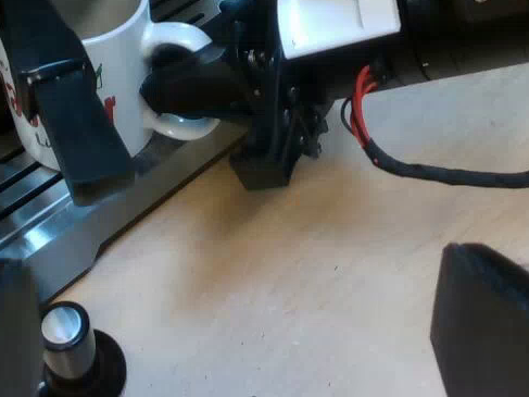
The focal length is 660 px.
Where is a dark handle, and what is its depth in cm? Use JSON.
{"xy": [54, 78], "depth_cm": 22.5}
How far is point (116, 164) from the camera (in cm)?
20.6
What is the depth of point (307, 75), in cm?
29.0
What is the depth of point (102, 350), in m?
0.351
